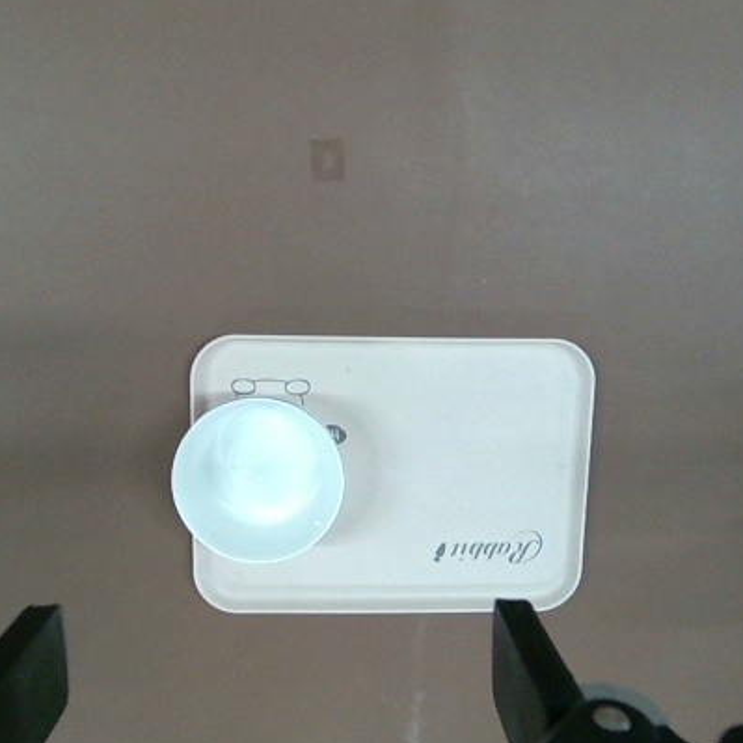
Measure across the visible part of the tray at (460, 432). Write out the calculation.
Physical span ≈ 21.9 cm
Opposite edges: (391, 339), (391, 611)
Span in pixels = 611 - 339 = 272 px
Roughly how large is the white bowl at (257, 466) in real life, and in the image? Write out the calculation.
Physical span ≈ 11.9 cm
Opposite edges: (172, 479), (343, 479)
Span in pixels = 343 - 172 = 171 px
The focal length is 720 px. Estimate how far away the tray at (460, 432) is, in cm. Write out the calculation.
Depth = focal length × physical span / span in pixels = 720 × 21.9 / 272 = 58.0 cm
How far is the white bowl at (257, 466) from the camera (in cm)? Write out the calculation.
Depth = focal length × physical span / span in pixels = 720 × 11.9 / 171 = 50.1 cm
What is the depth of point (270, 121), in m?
0.522
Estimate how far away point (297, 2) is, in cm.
51.1
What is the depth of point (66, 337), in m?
0.538
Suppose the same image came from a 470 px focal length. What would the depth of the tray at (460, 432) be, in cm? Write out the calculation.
Depth = focal length × physical span / span in pixels = 470 × 21.9 / 272 = 37.8 cm
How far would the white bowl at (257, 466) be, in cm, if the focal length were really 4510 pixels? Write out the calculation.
Depth = focal length × physical span / span in pixels = 4510 × 11.9 / 171 = 313.9 cm
